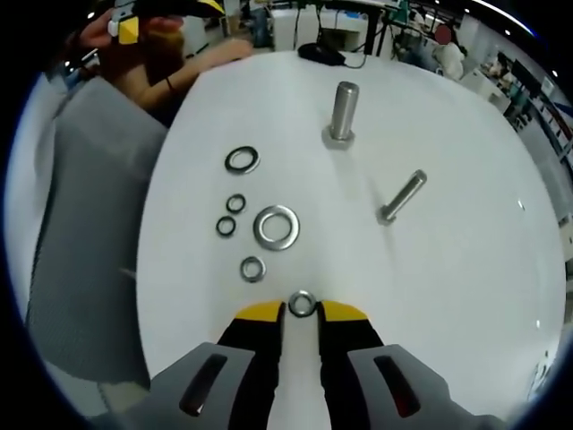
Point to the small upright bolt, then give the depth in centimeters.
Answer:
(401, 197), 11.6 centimeters

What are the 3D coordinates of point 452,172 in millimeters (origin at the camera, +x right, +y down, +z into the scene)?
(198, -57, 170)

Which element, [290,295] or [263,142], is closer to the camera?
[290,295]

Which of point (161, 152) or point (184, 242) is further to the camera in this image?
point (161, 152)

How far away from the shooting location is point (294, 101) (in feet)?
0.715

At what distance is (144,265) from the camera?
0.134m

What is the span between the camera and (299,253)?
0.138 metres

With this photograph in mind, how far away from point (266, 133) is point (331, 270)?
0.155 m

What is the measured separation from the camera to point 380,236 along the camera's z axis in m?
0.141

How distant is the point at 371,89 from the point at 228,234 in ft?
0.996

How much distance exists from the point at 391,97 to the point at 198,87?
348mm

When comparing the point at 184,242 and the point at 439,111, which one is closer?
the point at 184,242

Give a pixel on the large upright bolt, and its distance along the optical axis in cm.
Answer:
[342, 112], 14.3 cm

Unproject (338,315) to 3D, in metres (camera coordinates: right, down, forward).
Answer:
(0.023, 0.050, 0.086)

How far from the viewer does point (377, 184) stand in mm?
161

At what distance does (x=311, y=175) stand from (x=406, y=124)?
168 mm

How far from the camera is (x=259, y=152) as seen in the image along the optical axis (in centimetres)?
17.9

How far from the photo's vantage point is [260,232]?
144 mm

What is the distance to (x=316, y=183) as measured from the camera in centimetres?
16.3
